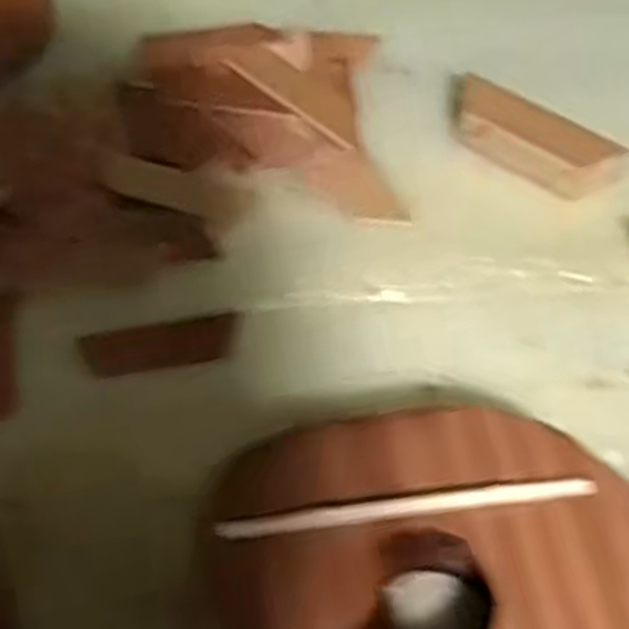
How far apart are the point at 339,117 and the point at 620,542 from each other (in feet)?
1.05

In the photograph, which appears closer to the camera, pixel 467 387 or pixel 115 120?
pixel 467 387

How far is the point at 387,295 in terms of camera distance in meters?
0.63

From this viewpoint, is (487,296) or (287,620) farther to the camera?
(487,296)

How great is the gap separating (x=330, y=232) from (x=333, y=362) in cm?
8.6

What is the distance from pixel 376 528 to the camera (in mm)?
502

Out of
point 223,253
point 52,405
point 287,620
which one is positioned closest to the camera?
point 287,620

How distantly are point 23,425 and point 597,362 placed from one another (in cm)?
32.1

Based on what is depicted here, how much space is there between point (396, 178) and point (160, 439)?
228 mm

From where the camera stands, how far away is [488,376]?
1.986 ft

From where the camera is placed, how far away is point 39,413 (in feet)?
1.86

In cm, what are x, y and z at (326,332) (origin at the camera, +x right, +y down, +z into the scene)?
(0.6, 1.0, 61.6)

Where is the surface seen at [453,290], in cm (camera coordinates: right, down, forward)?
(7.9, -1.3, 63.4)

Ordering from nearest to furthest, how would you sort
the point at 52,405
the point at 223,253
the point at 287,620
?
the point at 287,620, the point at 52,405, the point at 223,253

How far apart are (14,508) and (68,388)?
78 millimetres

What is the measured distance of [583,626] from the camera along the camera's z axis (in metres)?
0.49

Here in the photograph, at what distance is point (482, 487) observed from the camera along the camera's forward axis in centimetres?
51.8

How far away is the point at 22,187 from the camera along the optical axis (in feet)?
2.06

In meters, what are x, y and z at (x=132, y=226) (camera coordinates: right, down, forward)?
(-0.109, -0.053, 0.625)

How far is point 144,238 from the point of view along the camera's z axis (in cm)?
62.4

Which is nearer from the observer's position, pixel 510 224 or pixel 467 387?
pixel 467 387

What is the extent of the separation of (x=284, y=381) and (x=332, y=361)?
0.098 feet

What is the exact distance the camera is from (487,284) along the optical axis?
25.21 inches
